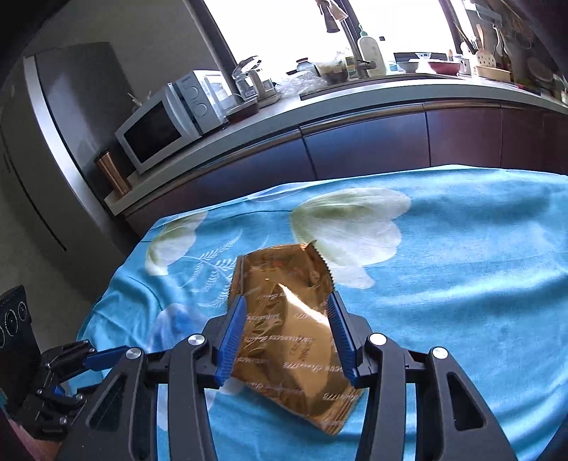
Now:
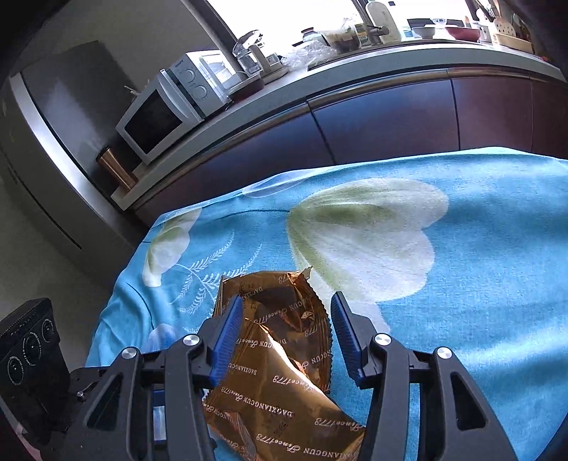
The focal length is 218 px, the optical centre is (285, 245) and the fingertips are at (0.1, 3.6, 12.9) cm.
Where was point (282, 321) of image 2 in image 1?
[295, 279]
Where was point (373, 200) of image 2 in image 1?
[356, 202]
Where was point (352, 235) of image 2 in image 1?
[342, 226]
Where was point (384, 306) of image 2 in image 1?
[368, 267]
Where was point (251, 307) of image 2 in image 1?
[271, 271]
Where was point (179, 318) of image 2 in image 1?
[192, 297]
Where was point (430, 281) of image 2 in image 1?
[399, 251]
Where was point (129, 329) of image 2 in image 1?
[132, 316]
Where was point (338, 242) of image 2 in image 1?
[331, 230]
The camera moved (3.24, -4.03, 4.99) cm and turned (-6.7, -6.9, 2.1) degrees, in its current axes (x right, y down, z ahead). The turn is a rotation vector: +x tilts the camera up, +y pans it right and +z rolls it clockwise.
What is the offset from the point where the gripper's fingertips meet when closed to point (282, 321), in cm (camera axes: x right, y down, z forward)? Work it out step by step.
Match in image 1: (295, 279)
Lens distortion: small
Corrected for the turn = (295, 279) rotated by (6.7, 6.9, -2.1) degrees = (322, 253)
Shift in y = 253 − 321 = -68 px
Pixels from centre = 253 − 245 = 8 px
Depth = (focal length × move down − pixels from centre × move ahead) ÷ shift = (218 × (-4.03) − 8 × 4.99) ÷ (-68) = (-878.54 − 39.92) ÷ (-68) = -918.46 ÷ (-68) = 13.5 cm
Right of the camera ≈ -0.2 cm
Down from the camera ≈ 4.9 cm
From the fingertips = (right, down, depth) − fingertips = (-0.2, 4.9, 13.5) − (0.1, 3.6, 12.9) = (-0.3, 1.3, 0.6) cm
Would the fingertips close on that exact spot? maybe
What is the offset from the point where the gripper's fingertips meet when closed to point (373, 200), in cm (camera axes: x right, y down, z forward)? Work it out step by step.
Match in image 1: (356, 202)
Lens distortion: small
Corrected for the turn = (356, 202) rotated by (6.7, 6.9, -2.1) degrees = (387, 169)
Shift in y = 169 − 200 = -31 px
Pixels from centre = 169 − 245 = -76 px
Depth = (focal length × move down − pixels from centre × move ahead) ÷ shift = (218 × (-4.03) − (-76) × 4.99) ÷ (-31) = (-878.54 − (-379.24)) ÷ (-31) = -499.3 ÷ (-31) = 16.1 cm
Right of the camera ≈ 7.0 cm
Down from the camera ≈ -3.6 cm
From the fingertips = (right, down, depth) − fingertips = (7.0, -3.6, 16.1) − (0.1, 3.6, 12.9) = (6.9, -7.2, 3.2) cm
Would the fingertips close on that exact spot? no
